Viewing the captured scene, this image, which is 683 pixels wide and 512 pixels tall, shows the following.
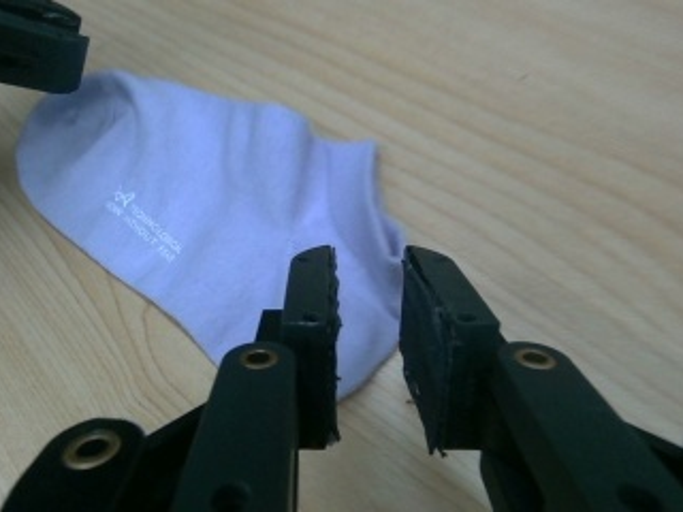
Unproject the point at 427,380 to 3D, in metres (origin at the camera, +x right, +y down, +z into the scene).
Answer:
(0.015, 0.022, 0.082)

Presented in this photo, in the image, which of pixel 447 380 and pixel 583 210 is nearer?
pixel 447 380

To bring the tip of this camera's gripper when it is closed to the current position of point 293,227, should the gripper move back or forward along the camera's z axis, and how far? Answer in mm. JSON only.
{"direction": "forward", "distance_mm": 39}

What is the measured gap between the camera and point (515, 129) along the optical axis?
0.542ft

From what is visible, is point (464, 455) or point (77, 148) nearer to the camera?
point (464, 455)

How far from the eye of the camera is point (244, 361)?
0.225 ft

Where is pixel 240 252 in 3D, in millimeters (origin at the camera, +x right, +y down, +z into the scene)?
(-33, -1, 151)

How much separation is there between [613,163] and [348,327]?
103 mm

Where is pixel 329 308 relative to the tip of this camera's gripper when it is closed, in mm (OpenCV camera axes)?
(-8, 3, -33)

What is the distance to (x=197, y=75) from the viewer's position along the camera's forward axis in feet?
0.690

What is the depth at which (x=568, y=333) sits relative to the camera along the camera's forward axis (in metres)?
0.128

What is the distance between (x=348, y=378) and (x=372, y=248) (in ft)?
0.122

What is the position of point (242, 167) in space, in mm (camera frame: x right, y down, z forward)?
(-35, -31, 164)

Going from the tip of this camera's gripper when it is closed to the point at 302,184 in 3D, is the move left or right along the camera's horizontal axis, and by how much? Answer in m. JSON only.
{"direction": "left", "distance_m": 0.019}

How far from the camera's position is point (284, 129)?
0.159 meters

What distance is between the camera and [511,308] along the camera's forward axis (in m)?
0.134

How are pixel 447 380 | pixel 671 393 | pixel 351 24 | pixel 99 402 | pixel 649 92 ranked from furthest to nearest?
pixel 351 24
pixel 649 92
pixel 99 402
pixel 671 393
pixel 447 380

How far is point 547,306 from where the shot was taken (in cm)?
13.3

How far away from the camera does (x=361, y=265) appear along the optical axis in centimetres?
13.5

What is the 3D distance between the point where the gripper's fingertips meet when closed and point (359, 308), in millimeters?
14

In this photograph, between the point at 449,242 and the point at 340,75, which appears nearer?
the point at 449,242

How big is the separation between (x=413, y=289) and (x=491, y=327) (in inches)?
0.84

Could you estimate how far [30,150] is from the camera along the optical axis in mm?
193

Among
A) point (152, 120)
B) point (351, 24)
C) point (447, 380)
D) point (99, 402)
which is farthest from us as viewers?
point (351, 24)

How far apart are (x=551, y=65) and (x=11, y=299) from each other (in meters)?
0.220

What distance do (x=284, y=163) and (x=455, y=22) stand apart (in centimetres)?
10.4

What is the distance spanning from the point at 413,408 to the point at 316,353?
6.2 cm
